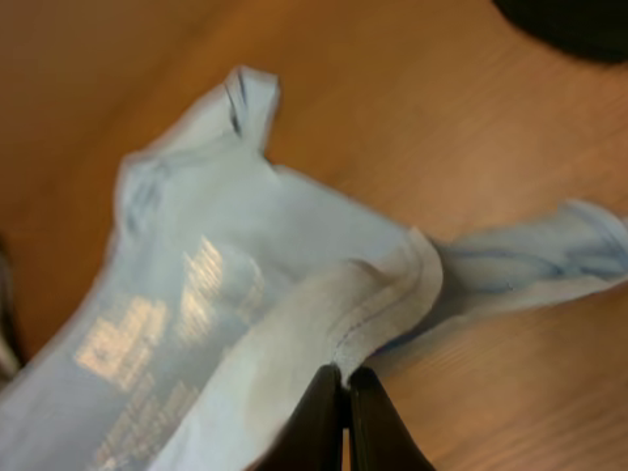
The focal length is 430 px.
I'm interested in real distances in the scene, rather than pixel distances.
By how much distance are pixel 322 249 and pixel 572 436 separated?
26.9 cm

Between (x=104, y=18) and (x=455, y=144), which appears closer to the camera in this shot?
(x=455, y=144)

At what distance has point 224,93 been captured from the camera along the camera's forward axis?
0.503m

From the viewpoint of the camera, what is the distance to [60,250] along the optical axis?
0.642 metres

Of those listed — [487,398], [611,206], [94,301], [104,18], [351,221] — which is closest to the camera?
[611,206]

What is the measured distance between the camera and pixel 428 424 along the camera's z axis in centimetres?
37.9

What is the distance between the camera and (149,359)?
0.523m

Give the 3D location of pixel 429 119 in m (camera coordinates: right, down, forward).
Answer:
(0.109, -0.108, 0.389)

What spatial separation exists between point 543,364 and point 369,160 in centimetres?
23.9

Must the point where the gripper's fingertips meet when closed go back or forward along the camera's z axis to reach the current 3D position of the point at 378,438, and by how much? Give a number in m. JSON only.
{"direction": "back", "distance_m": 0.033}

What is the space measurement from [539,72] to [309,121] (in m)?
0.224

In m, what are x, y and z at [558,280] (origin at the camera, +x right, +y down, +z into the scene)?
(0.199, 0.037, 0.331)

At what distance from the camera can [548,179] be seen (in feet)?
1.112

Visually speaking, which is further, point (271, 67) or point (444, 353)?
point (271, 67)

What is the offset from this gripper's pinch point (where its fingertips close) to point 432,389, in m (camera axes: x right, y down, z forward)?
(0.101, 0.105, 0.283)

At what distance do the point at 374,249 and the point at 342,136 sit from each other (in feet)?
0.397

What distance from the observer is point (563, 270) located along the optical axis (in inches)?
12.97

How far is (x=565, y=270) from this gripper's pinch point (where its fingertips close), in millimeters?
306

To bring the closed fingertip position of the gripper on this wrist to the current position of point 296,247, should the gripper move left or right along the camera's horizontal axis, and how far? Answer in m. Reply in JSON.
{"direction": "left", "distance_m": 0.024}

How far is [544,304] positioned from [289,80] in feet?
1.111

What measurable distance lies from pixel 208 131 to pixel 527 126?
34.7 cm

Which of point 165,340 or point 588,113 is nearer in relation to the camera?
point 588,113

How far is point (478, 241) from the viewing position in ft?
1.187

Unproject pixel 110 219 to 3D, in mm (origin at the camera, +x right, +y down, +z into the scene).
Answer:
(-274, -22, 593)

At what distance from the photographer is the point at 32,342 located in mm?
664

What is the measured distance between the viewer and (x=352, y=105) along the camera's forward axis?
428 mm

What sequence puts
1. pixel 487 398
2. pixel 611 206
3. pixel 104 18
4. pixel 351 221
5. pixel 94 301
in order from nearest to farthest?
pixel 611 206 → pixel 487 398 → pixel 351 221 → pixel 104 18 → pixel 94 301
